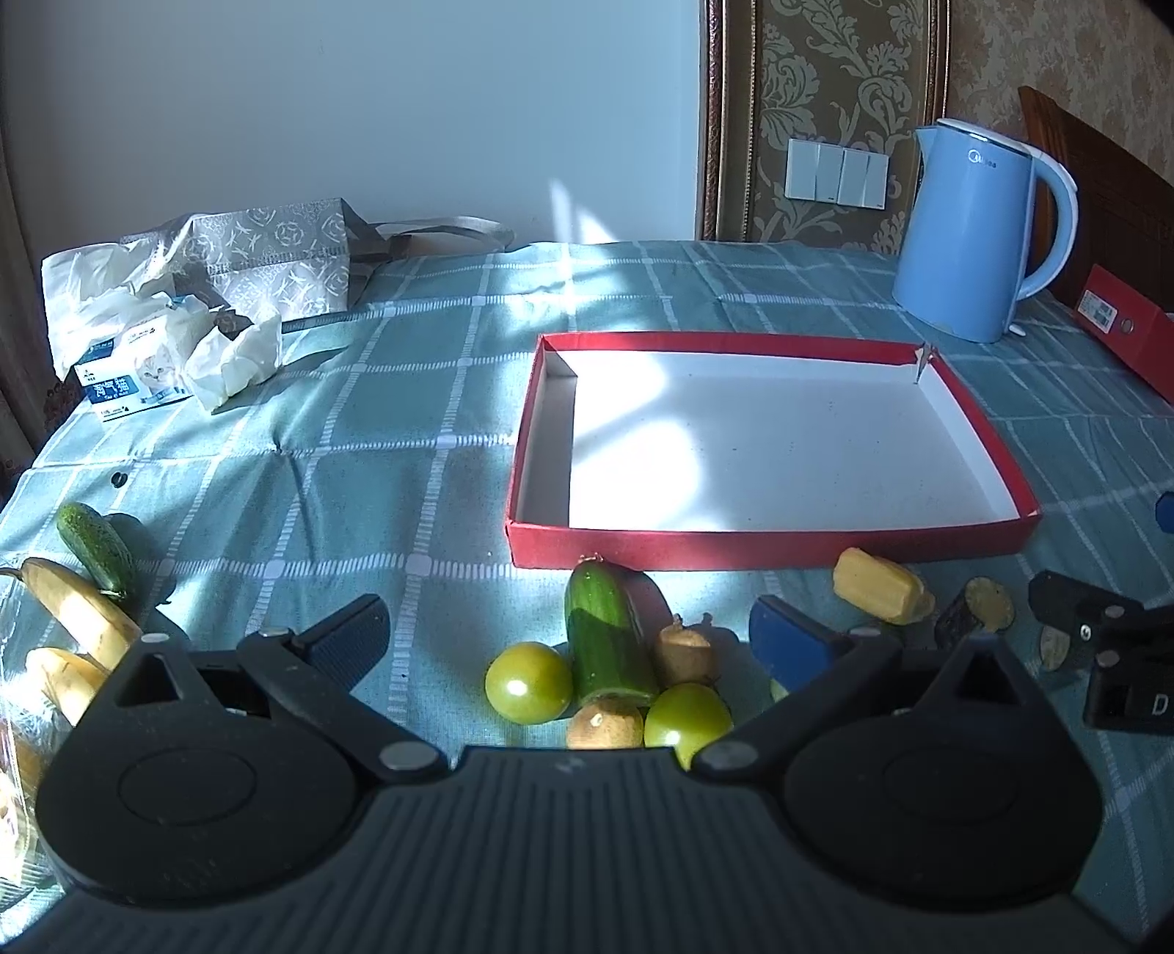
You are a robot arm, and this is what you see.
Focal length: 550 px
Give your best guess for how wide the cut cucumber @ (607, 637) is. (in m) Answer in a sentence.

The cut cucumber @ (607, 637) is approximately 0.030 meters in width.

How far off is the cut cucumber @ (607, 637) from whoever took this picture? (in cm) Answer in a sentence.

From the viewpoint of this photo, the cut cucumber @ (607, 637) is 20.8 centimeters away.

